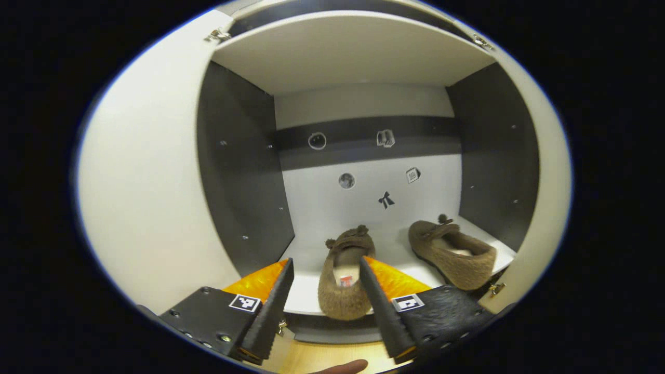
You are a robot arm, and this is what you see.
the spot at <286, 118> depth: 367mm
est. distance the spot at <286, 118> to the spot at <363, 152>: 214mm
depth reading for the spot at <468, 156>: 303mm
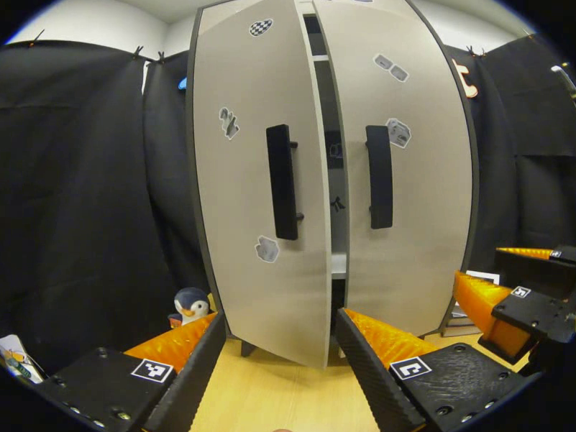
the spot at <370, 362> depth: 84mm
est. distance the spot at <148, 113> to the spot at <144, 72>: 286mm
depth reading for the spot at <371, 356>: 87mm
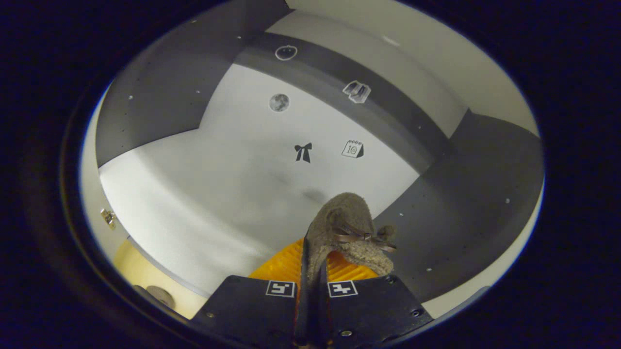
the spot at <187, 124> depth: 239mm
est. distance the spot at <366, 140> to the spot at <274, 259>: 269mm
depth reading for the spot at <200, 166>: 224mm
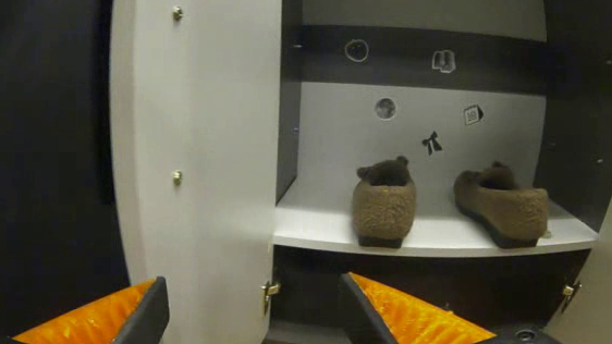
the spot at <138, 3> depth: 122mm
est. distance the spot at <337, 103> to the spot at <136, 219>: 514mm
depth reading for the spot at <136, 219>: 151mm
